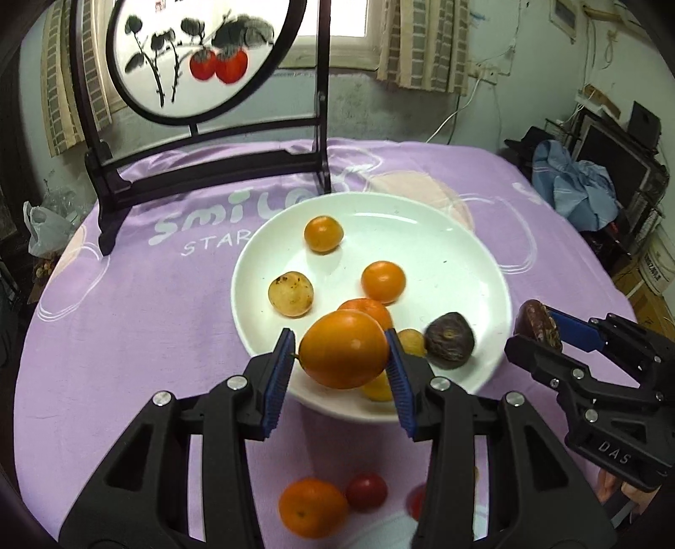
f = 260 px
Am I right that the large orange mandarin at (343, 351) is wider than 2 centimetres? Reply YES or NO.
YES
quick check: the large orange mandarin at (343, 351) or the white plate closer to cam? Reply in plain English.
That's the large orange mandarin.
